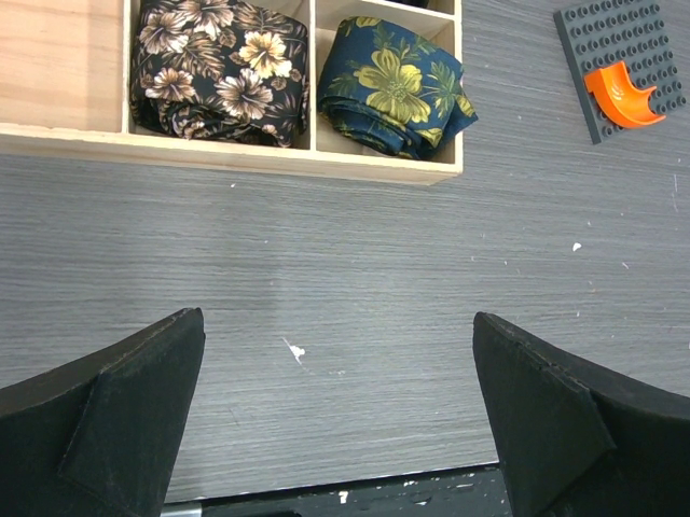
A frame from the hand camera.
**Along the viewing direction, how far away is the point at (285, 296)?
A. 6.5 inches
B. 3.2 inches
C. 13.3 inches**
C.

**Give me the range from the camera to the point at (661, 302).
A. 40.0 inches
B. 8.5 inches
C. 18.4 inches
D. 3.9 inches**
C.

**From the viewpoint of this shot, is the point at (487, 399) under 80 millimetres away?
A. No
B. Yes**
A.

